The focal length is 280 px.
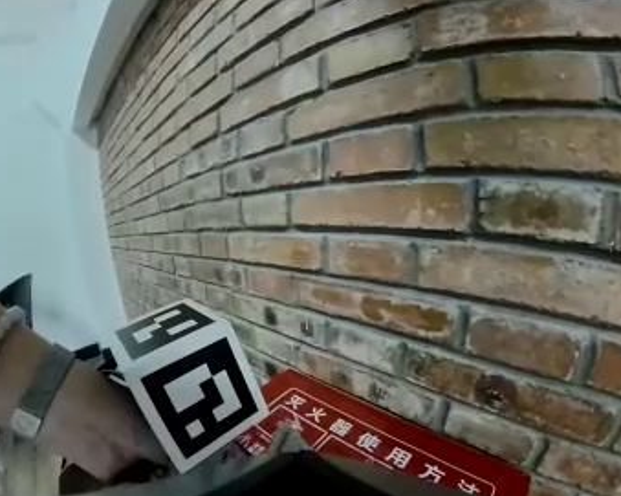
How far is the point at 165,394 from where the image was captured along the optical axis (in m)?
0.113

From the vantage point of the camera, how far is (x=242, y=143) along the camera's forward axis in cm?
46.5

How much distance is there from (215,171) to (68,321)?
152.2 centimetres

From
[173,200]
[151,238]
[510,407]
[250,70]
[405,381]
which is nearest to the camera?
[510,407]

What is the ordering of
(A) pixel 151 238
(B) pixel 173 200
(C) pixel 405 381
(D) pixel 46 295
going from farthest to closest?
(D) pixel 46 295, (A) pixel 151 238, (B) pixel 173 200, (C) pixel 405 381

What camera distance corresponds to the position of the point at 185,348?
12.8 centimetres

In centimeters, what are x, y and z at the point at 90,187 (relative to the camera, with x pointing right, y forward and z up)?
(-123.9, 138.1, 41.3)

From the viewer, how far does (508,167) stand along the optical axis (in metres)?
0.221

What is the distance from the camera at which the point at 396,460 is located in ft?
0.732

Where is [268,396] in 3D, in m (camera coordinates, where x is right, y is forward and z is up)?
(-0.060, 0.348, -0.206)

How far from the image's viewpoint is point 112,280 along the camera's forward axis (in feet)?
4.728

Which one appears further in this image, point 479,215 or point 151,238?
point 151,238

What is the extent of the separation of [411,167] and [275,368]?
404 mm

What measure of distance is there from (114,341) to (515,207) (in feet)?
1.043

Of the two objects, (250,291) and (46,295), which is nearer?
(250,291)

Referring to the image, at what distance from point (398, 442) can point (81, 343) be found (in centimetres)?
184.9

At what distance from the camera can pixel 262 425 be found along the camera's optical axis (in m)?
0.292

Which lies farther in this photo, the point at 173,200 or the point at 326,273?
the point at 173,200

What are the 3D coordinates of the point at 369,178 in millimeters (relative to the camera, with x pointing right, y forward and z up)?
(65, 317, 79)

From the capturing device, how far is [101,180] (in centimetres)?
139.4

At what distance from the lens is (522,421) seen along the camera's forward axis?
205 millimetres

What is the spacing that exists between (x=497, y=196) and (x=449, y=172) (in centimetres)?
5.0

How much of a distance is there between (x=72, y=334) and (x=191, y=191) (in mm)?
1443
